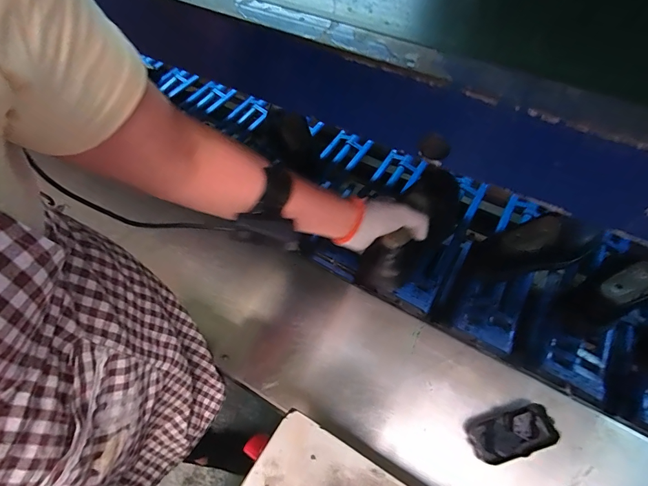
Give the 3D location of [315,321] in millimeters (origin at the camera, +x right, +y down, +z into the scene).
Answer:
(-14, 128, 597)

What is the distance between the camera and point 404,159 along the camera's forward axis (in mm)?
819

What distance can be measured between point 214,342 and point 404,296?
0.330 m

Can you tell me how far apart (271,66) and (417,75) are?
142 mm

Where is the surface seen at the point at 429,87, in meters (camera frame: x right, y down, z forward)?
(0.079, -0.116, 0.274)

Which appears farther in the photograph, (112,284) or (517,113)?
(112,284)

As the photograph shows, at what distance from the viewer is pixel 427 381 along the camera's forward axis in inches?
21.43

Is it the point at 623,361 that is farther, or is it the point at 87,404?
the point at 623,361

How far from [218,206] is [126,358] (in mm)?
175

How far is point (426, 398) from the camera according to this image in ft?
1.748

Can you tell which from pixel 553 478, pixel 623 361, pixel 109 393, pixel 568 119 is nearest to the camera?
pixel 568 119

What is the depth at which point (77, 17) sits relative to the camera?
21.4 cm

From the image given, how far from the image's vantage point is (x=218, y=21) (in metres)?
0.337

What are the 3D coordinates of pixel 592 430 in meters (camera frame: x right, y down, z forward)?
(0.367, 0.255, 0.502)

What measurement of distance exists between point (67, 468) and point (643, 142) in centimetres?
47.3

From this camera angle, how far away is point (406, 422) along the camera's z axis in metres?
0.516

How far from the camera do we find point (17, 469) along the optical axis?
252mm

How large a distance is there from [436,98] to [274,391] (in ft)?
1.478

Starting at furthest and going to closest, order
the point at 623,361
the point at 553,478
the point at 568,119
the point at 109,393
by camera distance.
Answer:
the point at 623,361 → the point at 553,478 → the point at 109,393 → the point at 568,119

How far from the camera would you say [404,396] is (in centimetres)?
53.4

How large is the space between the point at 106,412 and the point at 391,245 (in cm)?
37.1

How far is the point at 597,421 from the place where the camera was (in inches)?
19.93
